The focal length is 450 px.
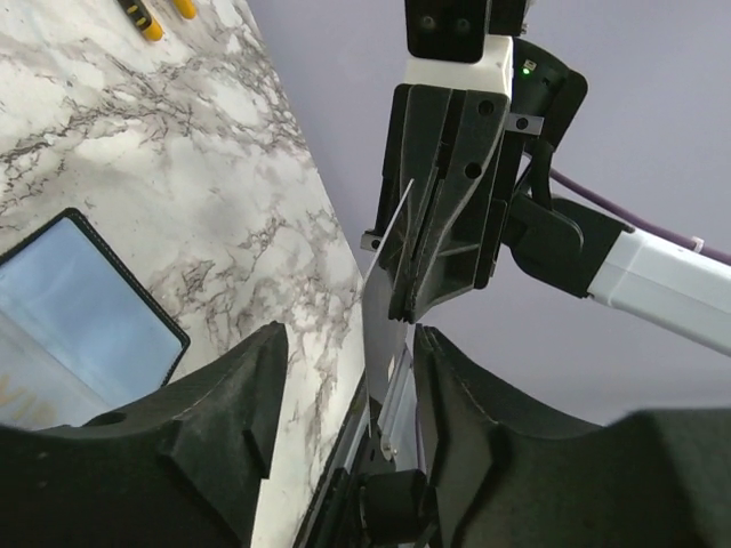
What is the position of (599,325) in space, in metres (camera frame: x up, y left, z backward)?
(-0.066, -0.328, -0.636)

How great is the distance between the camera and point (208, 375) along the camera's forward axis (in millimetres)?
97

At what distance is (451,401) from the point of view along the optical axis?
96 mm

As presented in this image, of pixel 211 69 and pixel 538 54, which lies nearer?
pixel 538 54

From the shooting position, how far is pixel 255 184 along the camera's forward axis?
1.430 feet

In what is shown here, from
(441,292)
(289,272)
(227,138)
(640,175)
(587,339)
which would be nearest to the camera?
(441,292)

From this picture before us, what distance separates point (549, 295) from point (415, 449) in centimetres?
29.0

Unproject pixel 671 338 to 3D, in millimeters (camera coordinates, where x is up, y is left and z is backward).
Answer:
(-83, -422, -620)

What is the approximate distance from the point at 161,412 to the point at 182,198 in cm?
28.6

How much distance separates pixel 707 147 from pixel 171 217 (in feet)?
1.918

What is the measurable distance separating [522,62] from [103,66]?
0.273 metres

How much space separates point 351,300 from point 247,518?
0.476 m

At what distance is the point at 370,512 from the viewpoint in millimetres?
404

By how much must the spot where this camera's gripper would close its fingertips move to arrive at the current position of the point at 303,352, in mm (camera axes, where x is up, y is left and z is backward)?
(-51, 56, -280)

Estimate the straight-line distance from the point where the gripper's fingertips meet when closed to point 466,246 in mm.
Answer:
107

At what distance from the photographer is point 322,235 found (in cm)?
55.7

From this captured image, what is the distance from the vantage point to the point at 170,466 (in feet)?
0.220

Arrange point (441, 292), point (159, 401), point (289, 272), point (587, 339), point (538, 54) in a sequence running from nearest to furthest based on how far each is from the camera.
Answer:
point (159, 401) → point (441, 292) → point (538, 54) → point (289, 272) → point (587, 339)

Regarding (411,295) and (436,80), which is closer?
(411,295)

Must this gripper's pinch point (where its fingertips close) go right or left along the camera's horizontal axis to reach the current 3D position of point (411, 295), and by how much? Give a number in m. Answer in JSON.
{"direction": "right", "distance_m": 0.024}

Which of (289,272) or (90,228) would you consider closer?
(90,228)

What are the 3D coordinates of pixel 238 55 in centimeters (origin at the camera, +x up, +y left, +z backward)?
(24.2, 14.2, -48.0)

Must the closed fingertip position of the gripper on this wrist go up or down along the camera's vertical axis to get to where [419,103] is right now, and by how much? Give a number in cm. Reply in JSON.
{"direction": "up", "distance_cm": 10.7}

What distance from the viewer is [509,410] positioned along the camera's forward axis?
77 millimetres

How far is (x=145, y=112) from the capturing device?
1.041ft

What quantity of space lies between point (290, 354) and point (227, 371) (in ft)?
1.035

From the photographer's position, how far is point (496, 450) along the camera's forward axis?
0.063 m
